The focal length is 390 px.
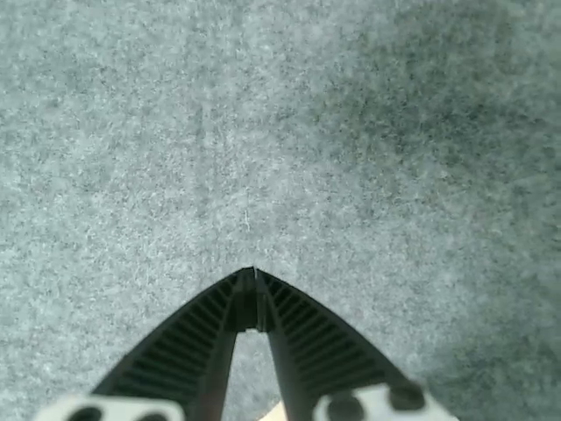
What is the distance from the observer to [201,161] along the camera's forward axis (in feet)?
0.680

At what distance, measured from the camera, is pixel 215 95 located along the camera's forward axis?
0.654 ft

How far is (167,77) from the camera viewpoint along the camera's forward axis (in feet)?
0.657

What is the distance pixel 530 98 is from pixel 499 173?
0.036 meters

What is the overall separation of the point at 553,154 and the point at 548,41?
52 mm

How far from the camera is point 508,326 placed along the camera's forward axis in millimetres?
206

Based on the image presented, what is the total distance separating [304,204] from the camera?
8.09 inches

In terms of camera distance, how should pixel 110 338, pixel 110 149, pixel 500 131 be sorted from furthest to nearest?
pixel 110 338
pixel 110 149
pixel 500 131

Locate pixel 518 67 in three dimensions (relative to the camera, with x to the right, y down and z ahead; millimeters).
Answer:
(110, -66, 182)

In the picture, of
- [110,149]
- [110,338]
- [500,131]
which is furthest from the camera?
[110,338]

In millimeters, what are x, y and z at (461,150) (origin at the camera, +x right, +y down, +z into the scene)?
(89, -30, 193)

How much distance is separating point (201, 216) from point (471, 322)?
153mm

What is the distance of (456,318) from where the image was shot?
0.208 metres

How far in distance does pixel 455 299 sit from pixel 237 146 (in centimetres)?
13.8

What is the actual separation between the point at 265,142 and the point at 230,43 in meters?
0.050

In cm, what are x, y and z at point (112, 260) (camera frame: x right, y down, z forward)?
(-9.5, 2.8, 22.6)

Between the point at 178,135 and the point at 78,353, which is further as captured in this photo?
the point at 78,353

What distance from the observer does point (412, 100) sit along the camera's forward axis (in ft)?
0.624

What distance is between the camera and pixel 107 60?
20.2cm

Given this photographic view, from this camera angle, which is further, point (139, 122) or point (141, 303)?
point (141, 303)

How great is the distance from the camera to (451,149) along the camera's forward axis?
7.61 inches

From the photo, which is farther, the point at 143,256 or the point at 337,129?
the point at 143,256

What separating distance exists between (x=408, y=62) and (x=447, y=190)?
65 mm
